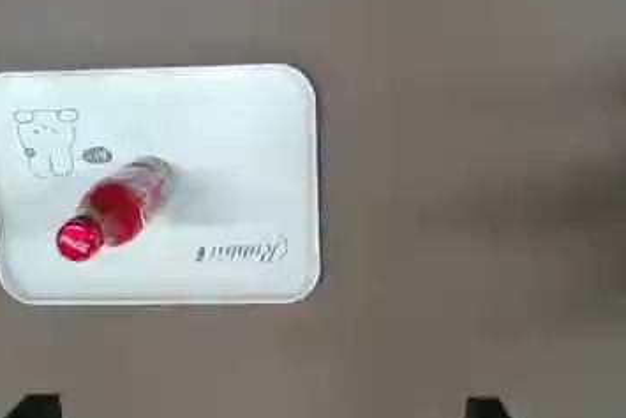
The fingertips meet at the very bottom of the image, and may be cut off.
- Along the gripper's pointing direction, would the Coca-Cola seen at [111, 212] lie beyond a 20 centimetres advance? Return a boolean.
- True
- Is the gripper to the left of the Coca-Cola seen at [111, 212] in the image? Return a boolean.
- False
